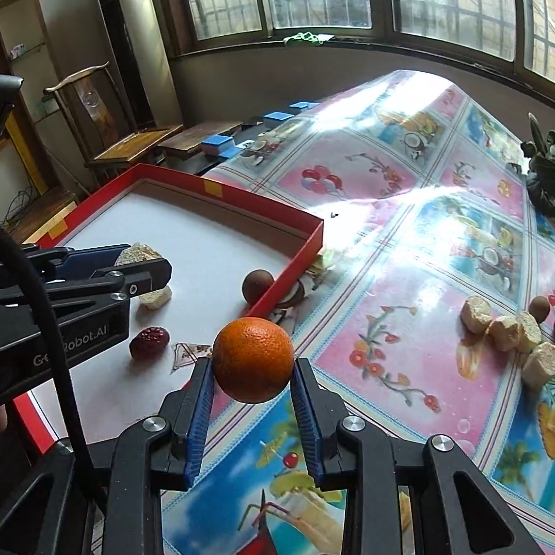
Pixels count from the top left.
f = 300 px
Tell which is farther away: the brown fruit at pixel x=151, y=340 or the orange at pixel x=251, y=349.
the brown fruit

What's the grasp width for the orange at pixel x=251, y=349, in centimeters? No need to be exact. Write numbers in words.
three centimetres

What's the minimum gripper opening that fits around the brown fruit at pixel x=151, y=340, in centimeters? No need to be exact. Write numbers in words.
two centimetres

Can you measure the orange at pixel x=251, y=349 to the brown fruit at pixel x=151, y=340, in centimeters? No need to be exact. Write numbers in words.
eleven centimetres

